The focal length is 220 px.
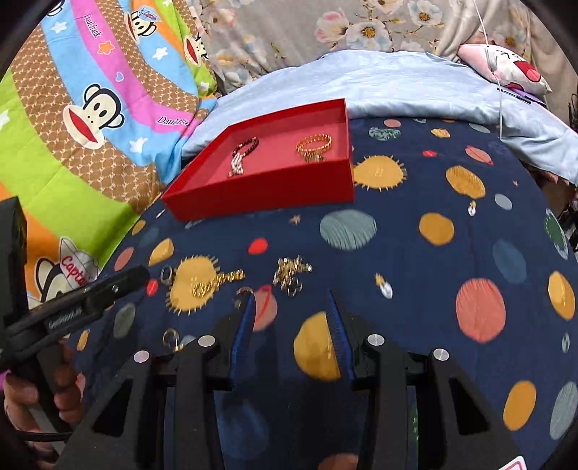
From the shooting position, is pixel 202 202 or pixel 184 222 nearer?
pixel 202 202

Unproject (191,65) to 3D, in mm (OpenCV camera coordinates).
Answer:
(-437, -788, 685)

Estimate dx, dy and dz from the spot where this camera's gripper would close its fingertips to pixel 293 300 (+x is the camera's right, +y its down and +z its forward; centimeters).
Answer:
(0.1, 0.6, 3.5)

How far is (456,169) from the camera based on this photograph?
20.2 cm

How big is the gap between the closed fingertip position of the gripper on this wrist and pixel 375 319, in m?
0.058

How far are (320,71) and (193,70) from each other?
1.850 feet

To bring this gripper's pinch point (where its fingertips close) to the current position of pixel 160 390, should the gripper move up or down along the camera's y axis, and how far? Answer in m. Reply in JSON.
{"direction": "down", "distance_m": 0.018}

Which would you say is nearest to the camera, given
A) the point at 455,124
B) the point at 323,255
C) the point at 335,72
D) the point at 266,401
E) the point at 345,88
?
the point at 266,401

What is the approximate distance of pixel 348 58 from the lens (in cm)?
73.4

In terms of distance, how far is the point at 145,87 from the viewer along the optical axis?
492 millimetres

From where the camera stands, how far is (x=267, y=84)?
2.557 feet

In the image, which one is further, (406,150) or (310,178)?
(406,150)

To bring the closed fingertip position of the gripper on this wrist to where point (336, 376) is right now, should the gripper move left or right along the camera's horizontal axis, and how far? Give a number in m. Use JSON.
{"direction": "right", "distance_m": 0.027}

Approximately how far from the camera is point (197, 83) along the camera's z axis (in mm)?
739

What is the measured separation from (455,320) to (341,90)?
1.668 feet

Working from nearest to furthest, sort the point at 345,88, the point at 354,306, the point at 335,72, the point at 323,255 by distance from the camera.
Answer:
the point at 354,306 → the point at 323,255 → the point at 345,88 → the point at 335,72

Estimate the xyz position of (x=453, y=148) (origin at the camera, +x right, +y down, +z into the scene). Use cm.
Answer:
(23.2, -13.5, 23.4)

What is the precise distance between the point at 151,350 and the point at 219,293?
94mm

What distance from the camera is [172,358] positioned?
7.0cm

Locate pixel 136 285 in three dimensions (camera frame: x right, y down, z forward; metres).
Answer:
(-0.123, 0.033, 0.147)

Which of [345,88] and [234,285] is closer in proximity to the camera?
[234,285]

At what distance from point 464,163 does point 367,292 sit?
0.222 m

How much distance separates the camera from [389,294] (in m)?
0.143

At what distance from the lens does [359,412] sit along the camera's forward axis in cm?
9.9

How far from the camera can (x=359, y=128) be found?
32.7cm

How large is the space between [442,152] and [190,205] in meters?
0.337

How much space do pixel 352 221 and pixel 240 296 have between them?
0.117 metres
